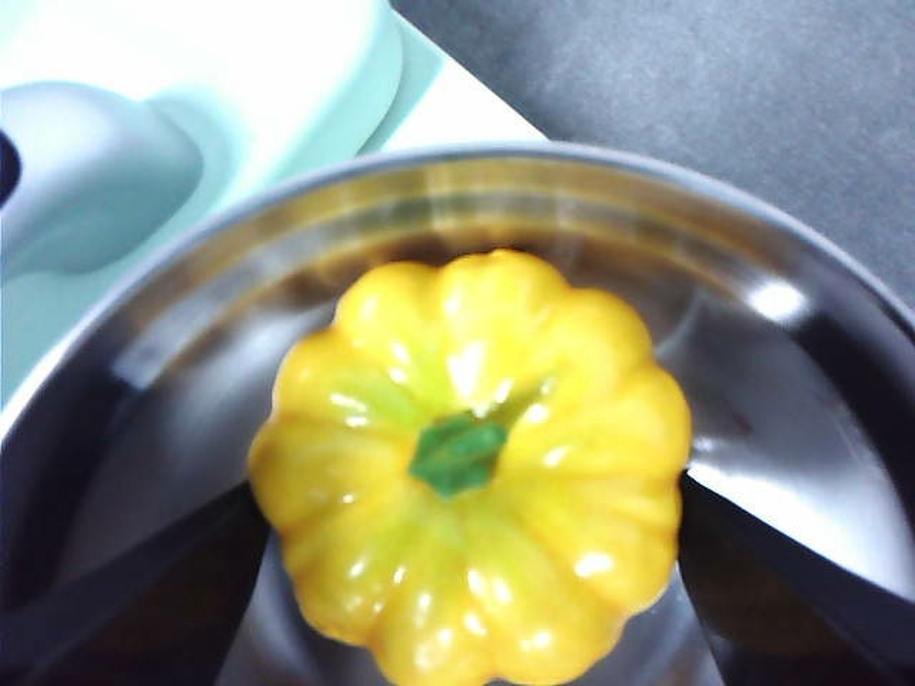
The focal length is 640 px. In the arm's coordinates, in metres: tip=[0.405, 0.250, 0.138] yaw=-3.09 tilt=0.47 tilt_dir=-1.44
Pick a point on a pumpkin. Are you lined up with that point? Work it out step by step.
Pumpkin: pixel (472, 463)
Going straight down, the gripper lands at: (473, 495)
Error right in the picture ≈ 0.000 m
Error up in the picture ≈ 0.007 m
Picture right, in the arm's axes = (cos(yaw), sin(yaw)) = (cos(-3.09), sin(-3.09)) = (-0.999, -0.052)
Picture up, in the arm's axes = (-sin(yaw), cos(yaw)) = (0.052, -0.999)
Move = error right × picture right + error up × picture up = 0.000 × (-0.999, -0.052) + 0.007 × (0.052, -0.999) = (0.000, -0.007) m
New position = tip + move = (0.405, 0.250) + (0.000, -0.007) = (0.405, 0.243) m
Length of the move = √(0.000² + (-0.007)²) = 0.007 m
Lined up (within 0.02 m)? 0.007 < 0.02, so yes
